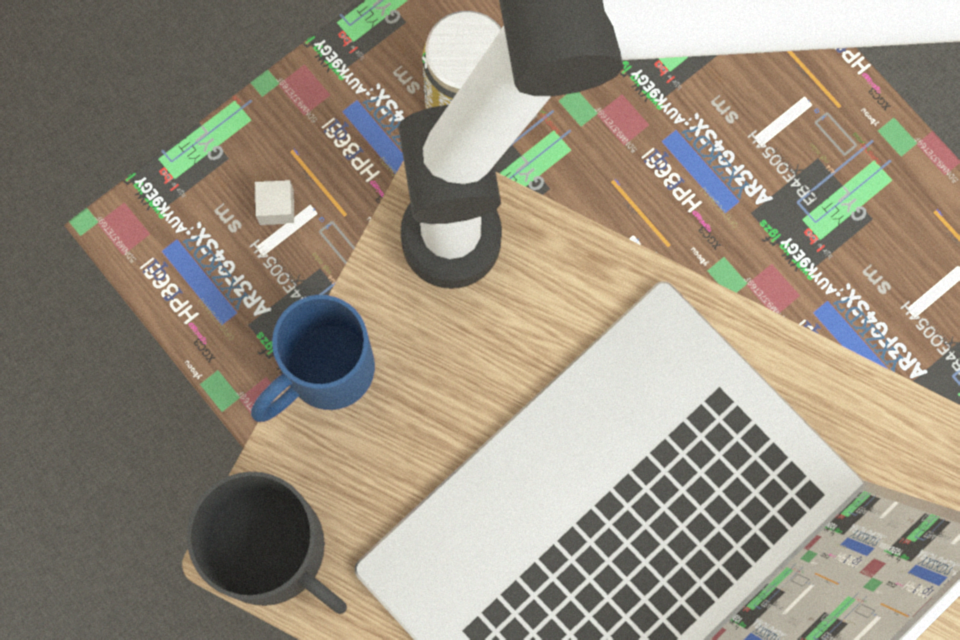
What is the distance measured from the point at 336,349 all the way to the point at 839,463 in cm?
38.4

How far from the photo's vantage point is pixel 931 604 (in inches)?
42.77

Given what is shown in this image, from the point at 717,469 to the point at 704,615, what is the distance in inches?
4.22

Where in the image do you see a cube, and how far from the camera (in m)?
[274, 202], 1.309 m

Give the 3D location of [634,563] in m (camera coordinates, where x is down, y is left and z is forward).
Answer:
(0.178, -0.113, 1.268)

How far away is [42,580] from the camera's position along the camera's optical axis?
204.3 centimetres

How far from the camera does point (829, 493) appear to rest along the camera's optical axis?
128.1 centimetres

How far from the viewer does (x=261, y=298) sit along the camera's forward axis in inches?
52.00

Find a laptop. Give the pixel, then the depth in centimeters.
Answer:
(664,512), 127.6 centimeters

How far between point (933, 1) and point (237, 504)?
625 mm

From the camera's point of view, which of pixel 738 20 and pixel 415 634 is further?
pixel 415 634

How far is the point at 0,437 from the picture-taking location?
207.8 centimetres

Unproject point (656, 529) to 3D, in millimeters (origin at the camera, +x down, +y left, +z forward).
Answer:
(154, -129, 1274)

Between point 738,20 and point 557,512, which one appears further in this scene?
point 557,512

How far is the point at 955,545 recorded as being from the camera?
112.2cm

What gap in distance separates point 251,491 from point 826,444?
42.8cm

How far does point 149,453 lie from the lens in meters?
2.076

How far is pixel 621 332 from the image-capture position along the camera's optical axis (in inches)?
51.38
